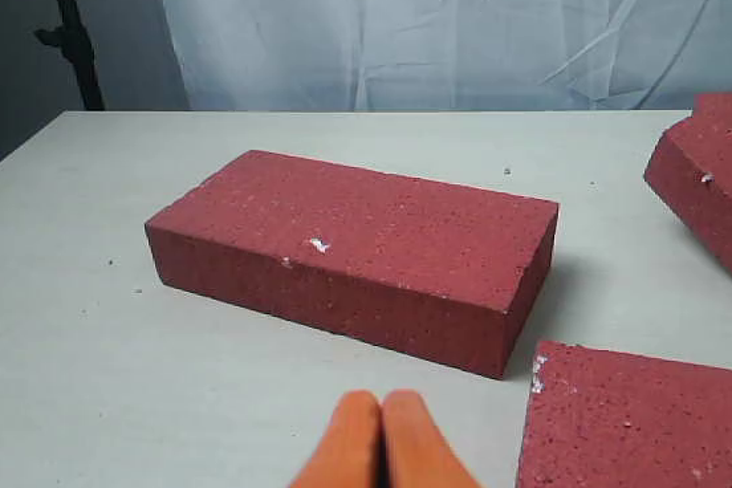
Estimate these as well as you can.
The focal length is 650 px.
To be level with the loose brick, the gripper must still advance 0.26 metres.
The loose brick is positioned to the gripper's left.
